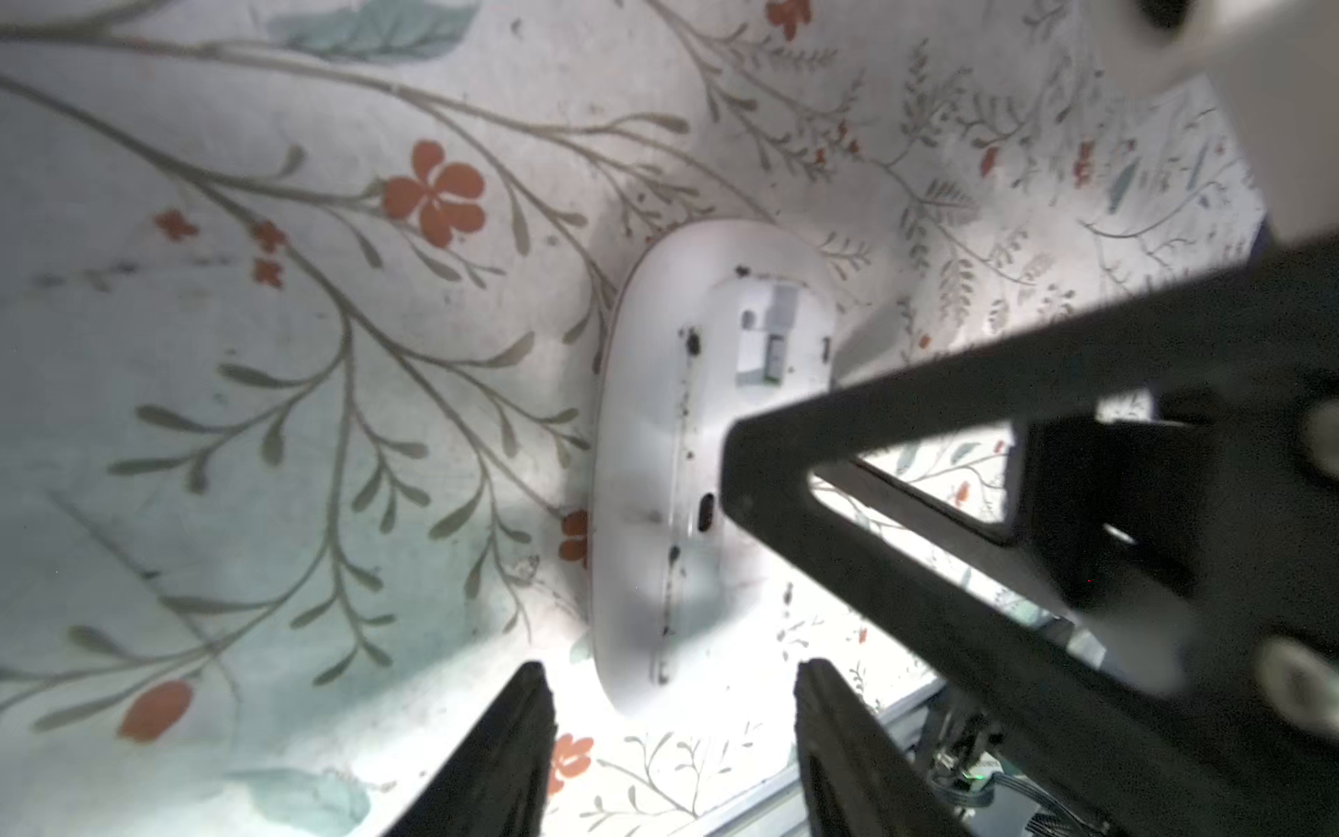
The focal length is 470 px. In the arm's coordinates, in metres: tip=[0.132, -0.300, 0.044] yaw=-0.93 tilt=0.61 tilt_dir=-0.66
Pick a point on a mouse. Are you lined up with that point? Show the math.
Mouse: pixel (675, 449)
Going straight down, the gripper lands at: (648, 656)
Error right in the picture ≈ 0.008 m
Error up in the picture ≈ 0.043 m
Picture right, in the arm's axes = (cos(yaw), sin(yaw)) = (cos(-0.93), sin(-0.93)) = (0.598, -0.802)
Picture up, in the arm's axes = (-sin(yaw), cos(yaw)) = (0.802, 0.598)
Move = error right * picture right + error up * picture up = 0.008 * (0.598, -0.802) + 0.043 * (0.802, 0.598) = (0.039, 0.019) m
New position = tip + move = (0.132, -0.300) + (0.039, 0.019) = (0.171, -0.281) m
Length of the move = sqrt(0.039^2 + 0.019^2) = 0.043 m
Lined up (within 0.02 m)? 0.043 >= 0.02, so no
